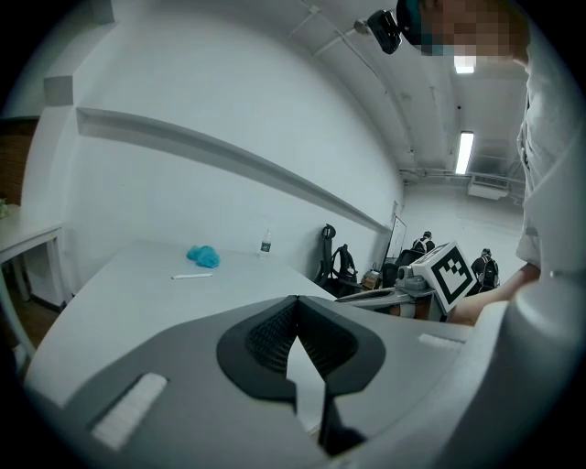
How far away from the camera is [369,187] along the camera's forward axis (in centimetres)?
195.7

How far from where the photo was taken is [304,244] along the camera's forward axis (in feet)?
5.037

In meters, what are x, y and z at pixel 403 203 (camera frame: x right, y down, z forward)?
(3.190, -0.849, 3.408)

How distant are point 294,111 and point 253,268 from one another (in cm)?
131.8

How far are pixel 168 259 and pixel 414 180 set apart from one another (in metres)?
4.930

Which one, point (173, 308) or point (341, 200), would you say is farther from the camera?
point (341, 200)

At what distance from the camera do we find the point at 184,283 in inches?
16.46

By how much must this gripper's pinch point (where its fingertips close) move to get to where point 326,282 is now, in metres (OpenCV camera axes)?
(0.347, 0.503, 1.358)

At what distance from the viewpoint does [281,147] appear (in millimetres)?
1002

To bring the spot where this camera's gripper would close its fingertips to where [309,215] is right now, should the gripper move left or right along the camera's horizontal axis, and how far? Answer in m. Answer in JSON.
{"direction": "right", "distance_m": 0.149}

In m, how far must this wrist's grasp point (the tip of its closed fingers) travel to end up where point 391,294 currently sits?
0.140

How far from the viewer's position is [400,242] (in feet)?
9.867

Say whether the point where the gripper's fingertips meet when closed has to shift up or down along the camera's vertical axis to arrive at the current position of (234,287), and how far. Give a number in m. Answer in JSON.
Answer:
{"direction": "down", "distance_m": 0.171}

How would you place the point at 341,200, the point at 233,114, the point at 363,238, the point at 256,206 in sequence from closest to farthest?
the point at 233,114, the point at 256,206, the point at 341,200, the point at 363,238

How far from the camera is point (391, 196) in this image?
2.682 metres

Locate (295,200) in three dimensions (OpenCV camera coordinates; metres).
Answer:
(0.007, -0.321, 1.339)

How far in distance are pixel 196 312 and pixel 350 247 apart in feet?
7.201

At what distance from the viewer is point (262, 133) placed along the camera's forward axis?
0.885 m

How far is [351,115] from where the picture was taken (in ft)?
4.688

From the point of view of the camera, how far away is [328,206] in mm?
1637

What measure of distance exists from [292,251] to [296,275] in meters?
0.620

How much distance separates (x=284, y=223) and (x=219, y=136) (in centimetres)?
89.6

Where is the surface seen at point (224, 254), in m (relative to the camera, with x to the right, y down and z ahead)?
(-0.460, 0.142, 0.850)

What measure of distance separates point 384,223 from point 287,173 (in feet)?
8.084

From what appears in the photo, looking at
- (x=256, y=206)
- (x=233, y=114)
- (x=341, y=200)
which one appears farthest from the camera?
(x=341, y=200)

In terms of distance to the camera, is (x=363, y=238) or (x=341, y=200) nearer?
(x=341, y=200)

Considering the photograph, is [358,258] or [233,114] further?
[358,258]
